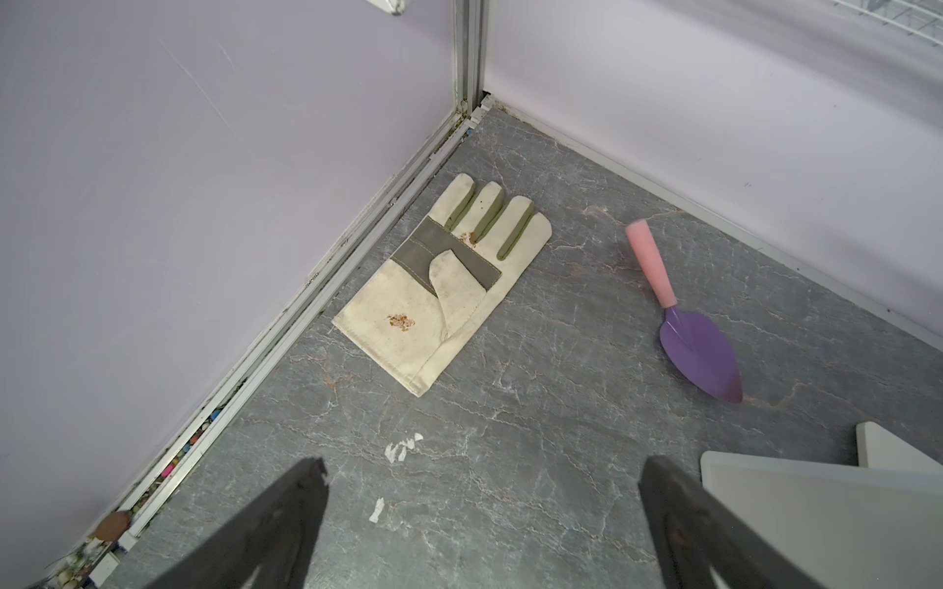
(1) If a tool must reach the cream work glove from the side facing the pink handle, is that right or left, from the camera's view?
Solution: Right
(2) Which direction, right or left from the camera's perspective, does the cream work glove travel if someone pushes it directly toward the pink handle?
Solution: Right
